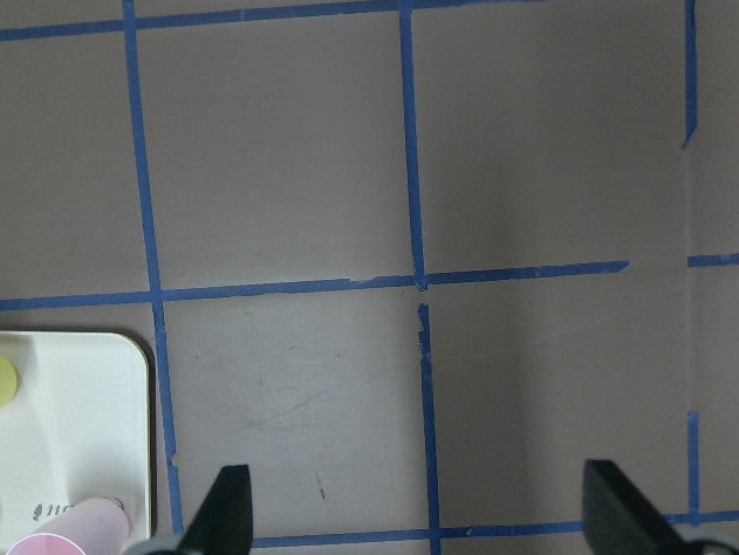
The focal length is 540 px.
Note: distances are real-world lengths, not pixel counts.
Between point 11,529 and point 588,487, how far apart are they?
58.0cm

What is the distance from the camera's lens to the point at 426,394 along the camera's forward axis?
0.498 m

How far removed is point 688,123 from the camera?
47.3 centimetres

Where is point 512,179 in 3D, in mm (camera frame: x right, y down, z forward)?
(126, -86, 480)

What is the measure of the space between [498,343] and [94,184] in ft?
1.283

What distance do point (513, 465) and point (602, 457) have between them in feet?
0.270

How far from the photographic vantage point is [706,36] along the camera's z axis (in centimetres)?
46.6

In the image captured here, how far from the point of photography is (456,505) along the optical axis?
1.663 feet

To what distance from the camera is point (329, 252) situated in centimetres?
48.9

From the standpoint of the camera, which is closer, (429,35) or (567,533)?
(429,35)

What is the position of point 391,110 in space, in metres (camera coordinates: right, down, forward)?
(0.020, -0.146, 0.477)

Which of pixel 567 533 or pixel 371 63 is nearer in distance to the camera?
pixel 371 63

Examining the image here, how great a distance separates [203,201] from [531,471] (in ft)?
1.274

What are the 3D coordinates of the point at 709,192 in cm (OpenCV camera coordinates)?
(30.0, -7.5, 47.7)

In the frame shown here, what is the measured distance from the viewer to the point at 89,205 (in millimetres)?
490

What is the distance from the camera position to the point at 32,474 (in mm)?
511

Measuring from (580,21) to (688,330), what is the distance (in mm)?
290

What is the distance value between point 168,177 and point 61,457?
0.281 meters

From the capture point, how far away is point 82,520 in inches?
18.32

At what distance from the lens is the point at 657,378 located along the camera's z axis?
1.616ft
